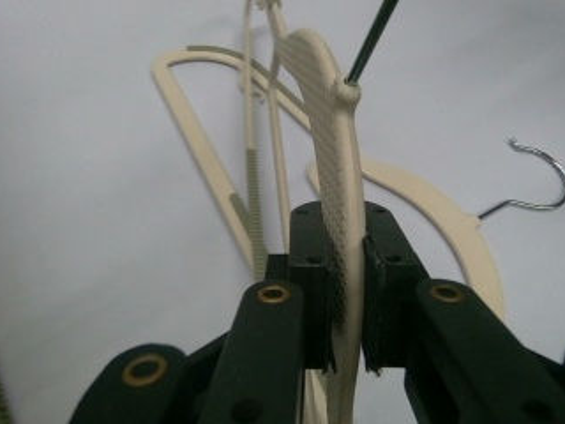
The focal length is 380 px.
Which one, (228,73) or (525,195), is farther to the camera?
(228,73)

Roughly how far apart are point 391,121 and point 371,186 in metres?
0.06

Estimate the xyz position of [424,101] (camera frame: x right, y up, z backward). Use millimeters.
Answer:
(100, 78, -265)

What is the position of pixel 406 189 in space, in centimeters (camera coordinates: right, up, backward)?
(7.4, 1.3, -22.4)

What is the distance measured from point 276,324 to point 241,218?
0.512 feet

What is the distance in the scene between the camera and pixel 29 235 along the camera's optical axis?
215 mm

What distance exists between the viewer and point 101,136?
24.8cm

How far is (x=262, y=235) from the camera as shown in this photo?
0.21 m

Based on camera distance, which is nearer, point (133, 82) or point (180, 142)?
point (180, 142)

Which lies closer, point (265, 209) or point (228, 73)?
point (265, 209)

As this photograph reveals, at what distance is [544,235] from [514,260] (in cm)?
2.8

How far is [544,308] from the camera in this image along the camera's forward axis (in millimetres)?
195

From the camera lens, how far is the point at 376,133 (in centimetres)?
25.1

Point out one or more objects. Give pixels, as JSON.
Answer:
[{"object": "cream plastic clothes hanger", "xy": [339, 168]}]

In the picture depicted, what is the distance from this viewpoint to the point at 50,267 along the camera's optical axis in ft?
0.68

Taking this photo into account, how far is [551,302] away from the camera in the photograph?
0.20m

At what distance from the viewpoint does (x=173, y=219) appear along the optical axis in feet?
0.72

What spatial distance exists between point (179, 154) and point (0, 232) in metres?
0.10
